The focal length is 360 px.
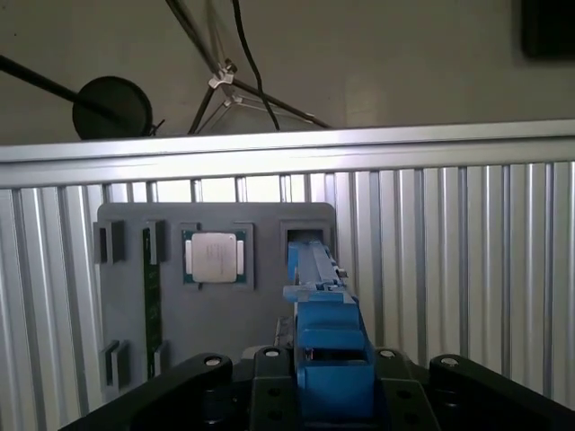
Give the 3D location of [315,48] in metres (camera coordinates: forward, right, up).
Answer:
(1.099, 0.089, 0.536)

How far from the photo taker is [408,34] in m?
1.11

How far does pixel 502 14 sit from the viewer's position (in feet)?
3.64

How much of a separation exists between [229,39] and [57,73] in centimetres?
53.6

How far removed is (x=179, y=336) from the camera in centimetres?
30.9

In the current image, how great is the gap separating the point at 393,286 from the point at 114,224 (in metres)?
0.25

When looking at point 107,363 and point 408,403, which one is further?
point 107,363

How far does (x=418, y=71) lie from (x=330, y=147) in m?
0.96

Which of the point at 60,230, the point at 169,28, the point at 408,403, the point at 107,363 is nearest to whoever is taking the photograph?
the point at 408,403

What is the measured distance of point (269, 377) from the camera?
0.315 ft

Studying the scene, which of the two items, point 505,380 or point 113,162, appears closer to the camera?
point 505,380

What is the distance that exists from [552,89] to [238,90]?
0.98 meters

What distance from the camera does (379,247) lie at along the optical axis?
322 millimetres

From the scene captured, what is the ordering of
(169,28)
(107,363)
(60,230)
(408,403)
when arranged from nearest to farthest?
(408,403)
(107,363)
(60,230)
(169,28)

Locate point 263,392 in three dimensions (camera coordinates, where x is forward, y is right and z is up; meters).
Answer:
(0.088, -0.006, -0.043)

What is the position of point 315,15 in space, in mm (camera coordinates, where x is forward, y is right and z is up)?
(1100, 89, 638)

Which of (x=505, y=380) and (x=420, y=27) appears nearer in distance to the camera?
(x=505, y=380)

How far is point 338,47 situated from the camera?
1101 mm

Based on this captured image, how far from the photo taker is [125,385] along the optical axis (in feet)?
0.98

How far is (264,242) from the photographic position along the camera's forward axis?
0.31 metres

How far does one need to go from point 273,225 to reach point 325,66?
936mm

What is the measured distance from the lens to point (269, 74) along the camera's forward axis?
1.09 m

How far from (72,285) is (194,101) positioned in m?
0.88
